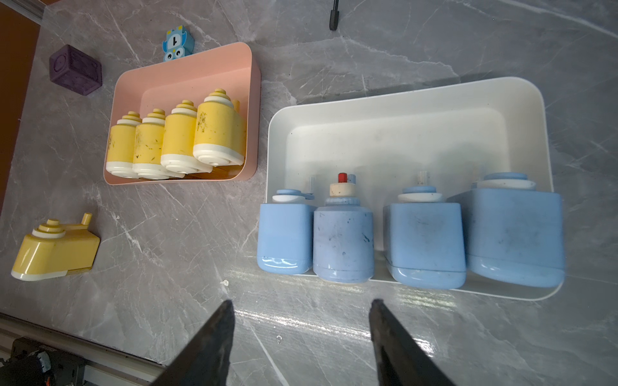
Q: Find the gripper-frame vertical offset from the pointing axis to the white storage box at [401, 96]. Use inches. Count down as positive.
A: -2.6
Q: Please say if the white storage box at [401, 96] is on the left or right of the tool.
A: right
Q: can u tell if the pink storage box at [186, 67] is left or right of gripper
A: left
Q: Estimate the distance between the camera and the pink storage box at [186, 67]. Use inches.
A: 13.9
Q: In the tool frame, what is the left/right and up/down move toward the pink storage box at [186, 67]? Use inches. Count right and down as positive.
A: [-7.6, -3.8]
